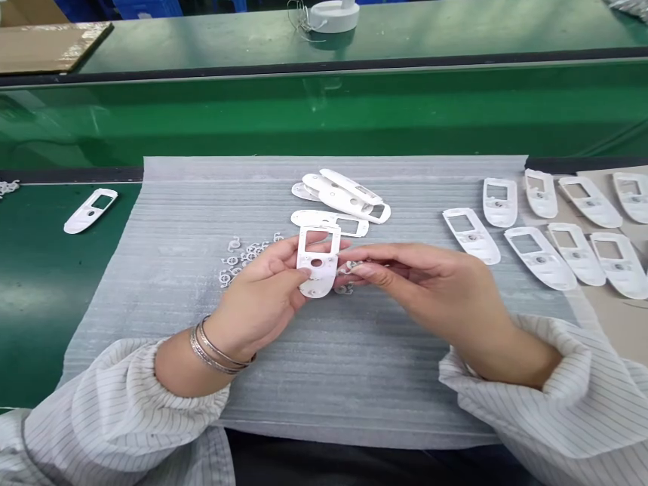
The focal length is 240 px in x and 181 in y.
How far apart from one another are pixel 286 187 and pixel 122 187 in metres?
0.239

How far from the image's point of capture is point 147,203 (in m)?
0.289

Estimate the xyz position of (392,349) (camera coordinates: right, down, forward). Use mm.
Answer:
(65, 139, 248)

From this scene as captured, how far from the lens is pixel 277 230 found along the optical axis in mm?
292

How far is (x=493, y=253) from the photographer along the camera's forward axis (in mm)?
302

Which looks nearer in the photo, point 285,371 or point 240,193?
point 285,371

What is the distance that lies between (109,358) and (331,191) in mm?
295

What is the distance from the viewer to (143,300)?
238mm

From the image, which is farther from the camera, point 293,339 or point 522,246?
point 522,246

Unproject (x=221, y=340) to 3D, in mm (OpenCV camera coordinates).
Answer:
(-72, 91, 154)

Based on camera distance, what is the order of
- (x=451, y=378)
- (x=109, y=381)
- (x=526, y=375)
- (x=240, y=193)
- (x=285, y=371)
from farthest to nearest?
(x=240, y=193) > (x=285, y=371) > (x=451, y=378) > (x=526, y=375) > (x=109, y=381)

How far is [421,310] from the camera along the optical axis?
173 mm

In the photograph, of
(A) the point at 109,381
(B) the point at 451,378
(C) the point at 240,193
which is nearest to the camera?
(A) the point at 109,381

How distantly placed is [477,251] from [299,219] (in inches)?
8.22

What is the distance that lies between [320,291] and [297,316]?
0.056 meters

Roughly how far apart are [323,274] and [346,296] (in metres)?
0.061

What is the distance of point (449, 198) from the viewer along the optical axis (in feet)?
1.116

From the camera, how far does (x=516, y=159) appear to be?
14.45 inches

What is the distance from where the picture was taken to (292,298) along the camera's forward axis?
212 mm

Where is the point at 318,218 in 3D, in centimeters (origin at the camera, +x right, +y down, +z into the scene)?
(-1.0, -4.2, 30.0)

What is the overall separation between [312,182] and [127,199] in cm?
26.0

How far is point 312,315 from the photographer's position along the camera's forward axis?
0.826 feet

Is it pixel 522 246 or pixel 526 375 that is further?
pixel 522 246
